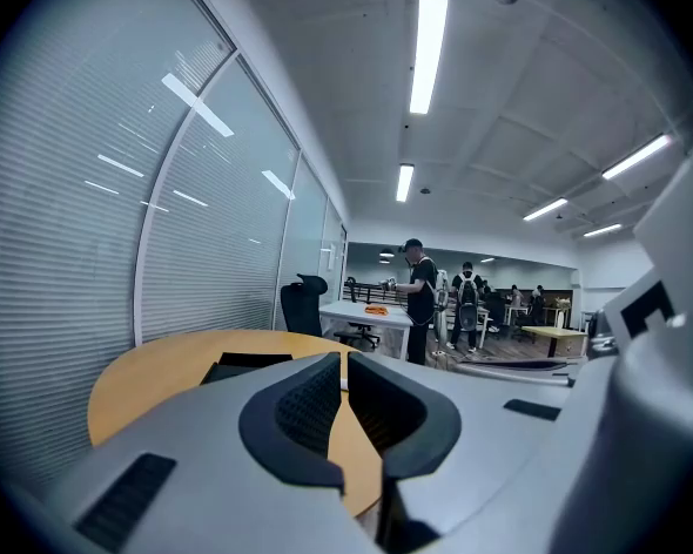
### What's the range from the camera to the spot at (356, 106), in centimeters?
about 198 cm

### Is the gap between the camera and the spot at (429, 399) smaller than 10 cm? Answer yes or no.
yes

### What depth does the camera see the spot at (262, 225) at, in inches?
about 48 in

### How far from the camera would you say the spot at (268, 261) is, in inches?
about 54 in

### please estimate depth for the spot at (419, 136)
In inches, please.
about 100 in

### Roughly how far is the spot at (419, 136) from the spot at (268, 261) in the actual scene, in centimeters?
about 329 cm

